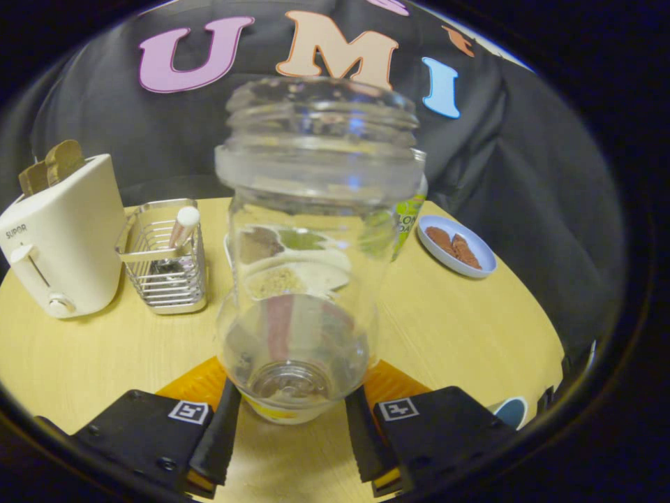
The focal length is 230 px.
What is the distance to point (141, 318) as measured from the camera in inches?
6.43

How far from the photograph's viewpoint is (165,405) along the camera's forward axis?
4.9 cm

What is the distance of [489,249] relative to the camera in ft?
1.43

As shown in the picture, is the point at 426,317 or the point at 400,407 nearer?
the point at 400,407

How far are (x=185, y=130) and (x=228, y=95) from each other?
0.14m

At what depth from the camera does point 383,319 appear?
0.869 feet

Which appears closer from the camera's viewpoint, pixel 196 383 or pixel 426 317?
pixel 196 383

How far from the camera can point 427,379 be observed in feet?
0.66

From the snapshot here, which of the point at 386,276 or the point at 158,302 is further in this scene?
the point at 386,276

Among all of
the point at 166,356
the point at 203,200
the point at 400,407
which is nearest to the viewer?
the point at 400,407

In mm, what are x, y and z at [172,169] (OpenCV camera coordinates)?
(-388, -243, 427)

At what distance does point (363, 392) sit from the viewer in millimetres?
85

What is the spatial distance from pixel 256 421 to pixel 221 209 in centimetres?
38.0

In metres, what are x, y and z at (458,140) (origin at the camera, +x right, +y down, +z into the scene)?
(0.481, -0.467, 0.666)

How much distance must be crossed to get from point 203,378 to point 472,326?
13.68 inches

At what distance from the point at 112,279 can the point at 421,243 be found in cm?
50.2

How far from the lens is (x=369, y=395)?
3.23 inches

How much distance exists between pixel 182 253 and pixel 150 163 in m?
0.49

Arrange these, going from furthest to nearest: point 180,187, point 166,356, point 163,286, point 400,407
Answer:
point 180,187
point 163,286
point 166,356
point 400,407

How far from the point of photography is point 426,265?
0.39m

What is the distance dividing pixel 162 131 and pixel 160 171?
0.12 meters

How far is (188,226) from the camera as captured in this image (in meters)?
0.10

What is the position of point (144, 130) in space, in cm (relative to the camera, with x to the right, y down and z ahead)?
(-42.6, -34.4, 32.2)
